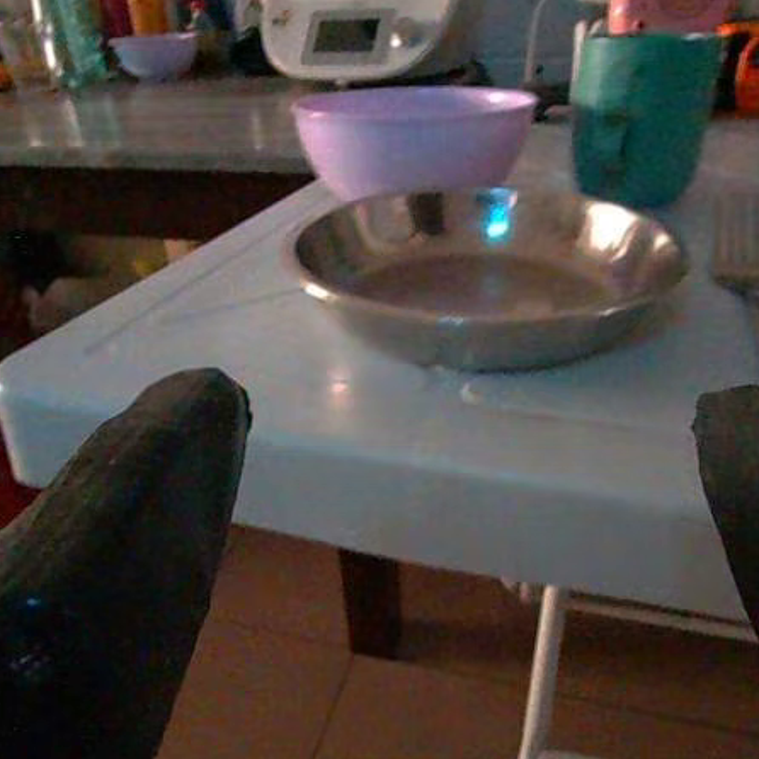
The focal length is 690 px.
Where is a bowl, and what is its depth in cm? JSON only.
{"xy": [439, 136], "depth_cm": 33.6}
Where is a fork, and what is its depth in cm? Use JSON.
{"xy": [739, 271], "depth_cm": 28.5}
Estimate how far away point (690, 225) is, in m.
0.359
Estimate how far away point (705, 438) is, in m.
0.100
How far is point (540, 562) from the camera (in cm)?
18.4
